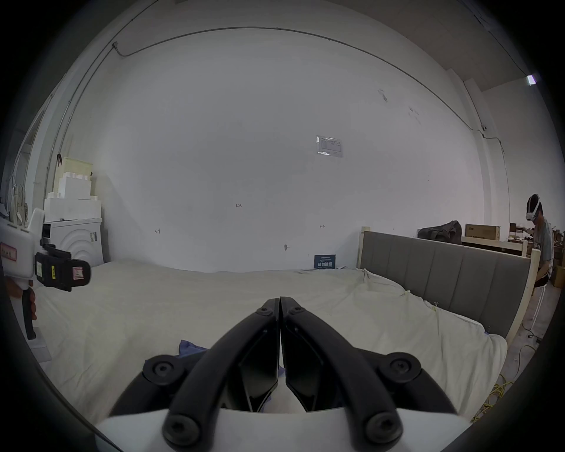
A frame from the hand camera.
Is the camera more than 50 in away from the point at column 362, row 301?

no

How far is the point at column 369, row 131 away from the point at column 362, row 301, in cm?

142.4

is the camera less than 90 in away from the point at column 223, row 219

yes

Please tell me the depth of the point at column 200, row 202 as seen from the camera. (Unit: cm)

108.1

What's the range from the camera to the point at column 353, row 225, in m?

1.271

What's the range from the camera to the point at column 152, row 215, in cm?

102.1

